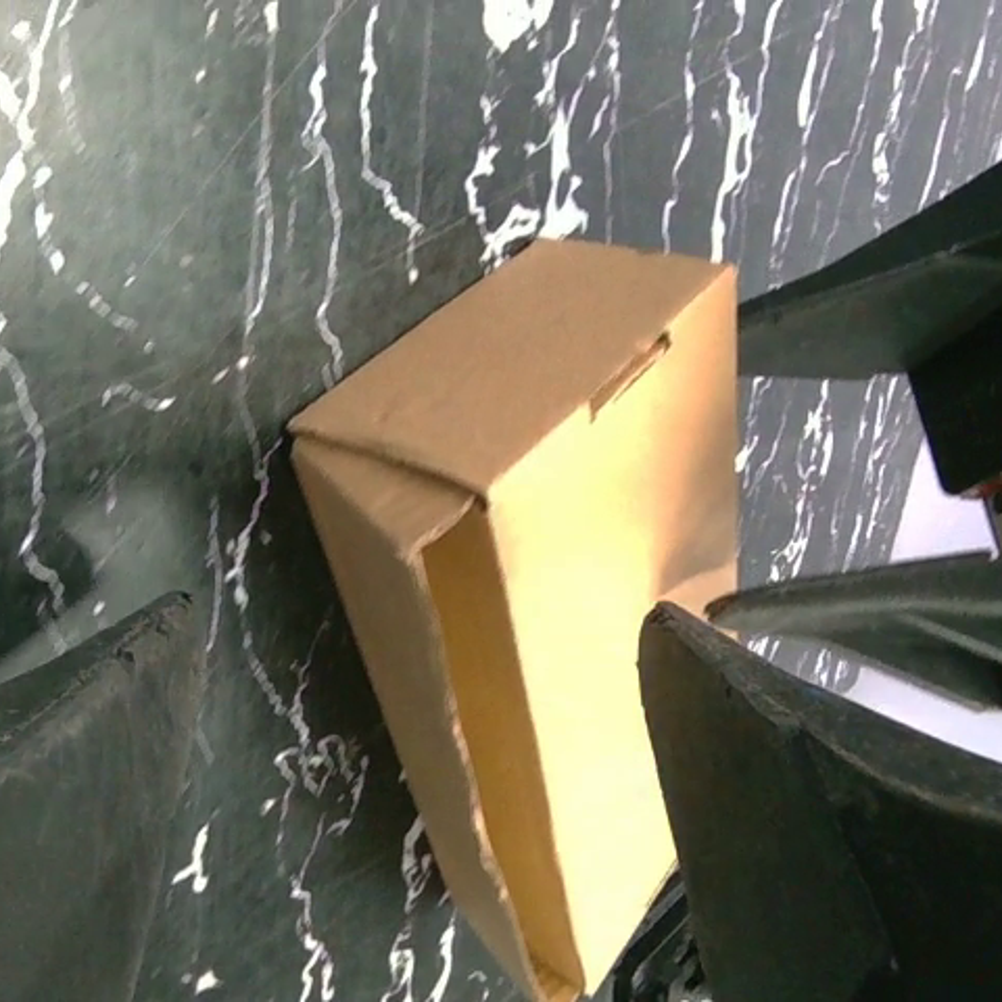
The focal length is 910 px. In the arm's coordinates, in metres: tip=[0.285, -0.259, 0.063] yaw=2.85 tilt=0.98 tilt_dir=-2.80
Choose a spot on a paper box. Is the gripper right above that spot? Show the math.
Paper box: pixel (512, 458)
Going straight down, the gripper lands at: (237, 544)
Offset right in the image ≈ 0.020 m
Offset up in the image ≈ 0.023 m
Image right, in the arm's axes = (cos(yaw), sin(yaw)) = (cos(2.85), sin(2.85)) = (-0.958, 0.287)
Image up, in the arm's axes = (-sin(yaw), cos(yaw)) = (-0.287, -0.958)
Move = offset right × image right + offset up × image up = 0.020 × (-0.958, 0.287) + 0.023 × (-0.287, -0.958) = (-0.026, -0.016) m
Target = tip + move = (0.285, -0.259) + (-0.026, -0.016) = (0.259, -0.275) m
Distance to move = √((-0.026)² + (-0.016)²) = 0.031 m
Lined up (within 0.02 m)? 0.031 ≥ 0.02, so no
